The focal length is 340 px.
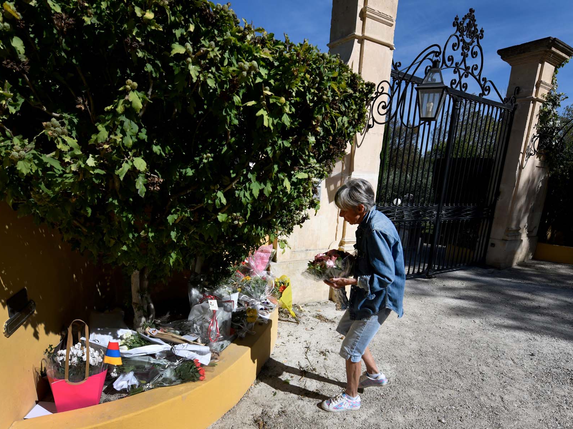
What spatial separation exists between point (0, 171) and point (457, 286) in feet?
20.4

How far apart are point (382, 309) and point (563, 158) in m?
7.87

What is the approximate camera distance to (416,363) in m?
3.21

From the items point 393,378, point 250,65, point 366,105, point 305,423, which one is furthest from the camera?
point 366,105

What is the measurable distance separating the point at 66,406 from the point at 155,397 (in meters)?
0.48

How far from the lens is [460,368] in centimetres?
315

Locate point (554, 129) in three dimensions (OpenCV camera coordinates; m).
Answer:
(5.64, -1.78, 7.04)

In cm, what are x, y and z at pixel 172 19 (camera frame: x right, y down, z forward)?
(-51, -88, 151)

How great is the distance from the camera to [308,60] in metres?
2.02

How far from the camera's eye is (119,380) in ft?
7.01

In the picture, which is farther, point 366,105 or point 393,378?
point 366,105

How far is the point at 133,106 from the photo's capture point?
147 cm

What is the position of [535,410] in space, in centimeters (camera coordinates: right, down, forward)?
(193, 152, 261)

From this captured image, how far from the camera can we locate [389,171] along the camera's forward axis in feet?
17.0

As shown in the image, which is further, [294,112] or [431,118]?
[431,118]

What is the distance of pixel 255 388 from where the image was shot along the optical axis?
8.88 feet

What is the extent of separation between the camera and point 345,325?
259cm

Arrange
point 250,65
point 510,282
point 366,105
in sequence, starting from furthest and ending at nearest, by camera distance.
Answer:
point 510,282 → point 366,105 → point 250,65

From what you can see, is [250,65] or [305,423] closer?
[250,65]

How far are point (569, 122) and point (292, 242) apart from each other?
668 centimetres

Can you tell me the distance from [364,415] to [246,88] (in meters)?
2.39

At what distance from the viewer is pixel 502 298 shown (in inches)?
208

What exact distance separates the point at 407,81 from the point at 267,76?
3.73 meters
